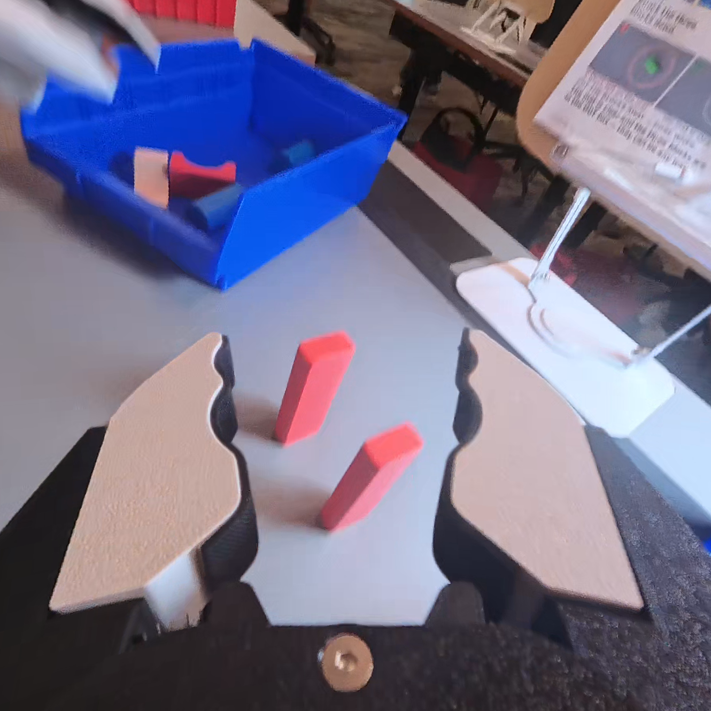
The distance from the camera to the spot at (x=391, y=172) is 24.3 inches.
Between the spot at (x=496, y=8) and the spot at (x=199, y=57), the one lying at greater depth is the spot at (x=496, y=8).
How much farther the spot at (x=185, y=9) is than the spot at (x=334, y=514) from the camera: 17.4 inches.
From the lens, the spot at (x=22, y=234) is about 13.4 inches away.
The spot at (x=252, y=55) lies at roughly 20.1 inches from the camera.
